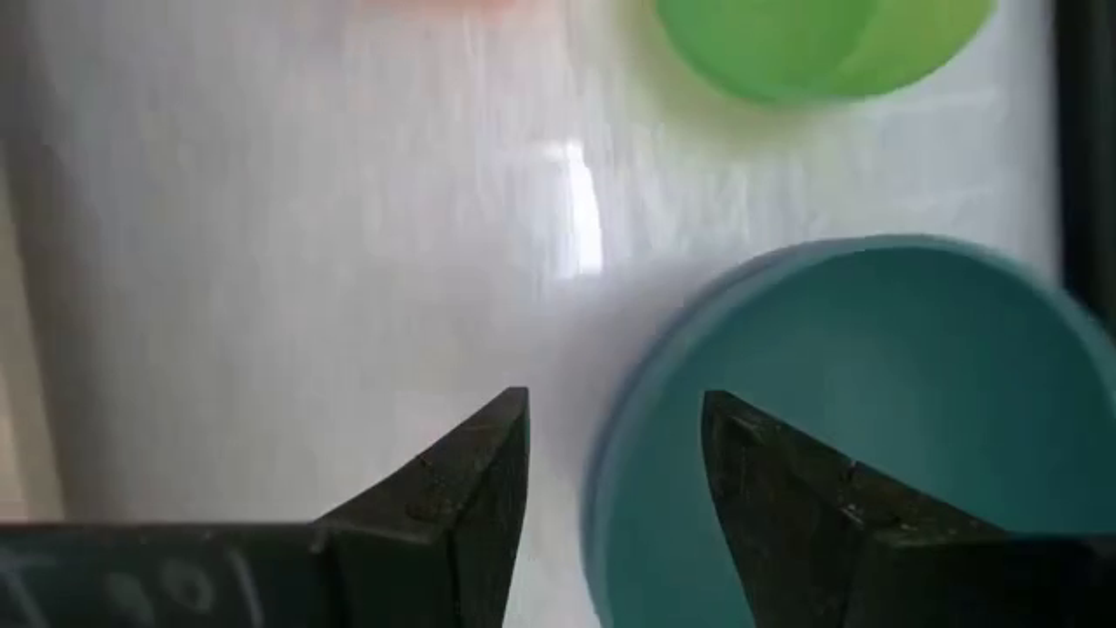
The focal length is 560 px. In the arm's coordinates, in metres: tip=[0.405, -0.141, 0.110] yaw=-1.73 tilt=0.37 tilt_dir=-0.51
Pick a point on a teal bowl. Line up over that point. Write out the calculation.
Teal bowl: at (890, 339)
Going straight down, the gripper lands at: (549, 358)
Error right in the image ≈ 0.132 m
Error up in the image ≈ 0.009 m
Image right, in the arm's axes = (cos(yaw), sin(yaw)) = (cos(-1.73), sin(-1.73)) = (-0.159, -0.987)
Image up, in the arm's axes = (-sin(yaw), cos(yaw)) = (0.987, -0.159)
Move = error right × image right + error up × image up = 0.132 × (-0.159, -0.987) + 0.009 × (0.987, -0.159) = (-0.012, -0.132) m
New position = tip + move = (0.405, -0.141) + (-0.012, -0.132) = (0.393, -0.273) m
Length of the move = √((-0.012)² + (-0.132)²) = 0.133 m
Lined up already (within 0.02 m)? 0.133 ≥ 0.02, so no
